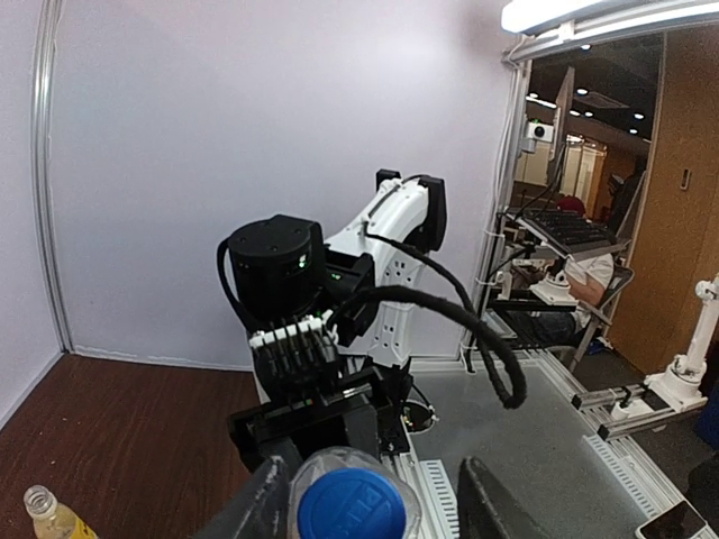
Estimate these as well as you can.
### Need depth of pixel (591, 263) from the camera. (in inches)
56.6 in

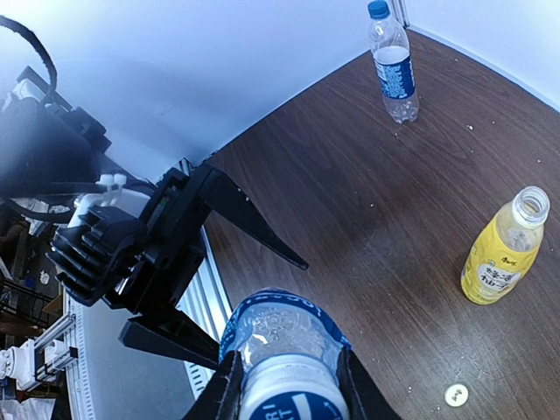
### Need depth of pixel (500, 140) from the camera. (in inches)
16.0 in

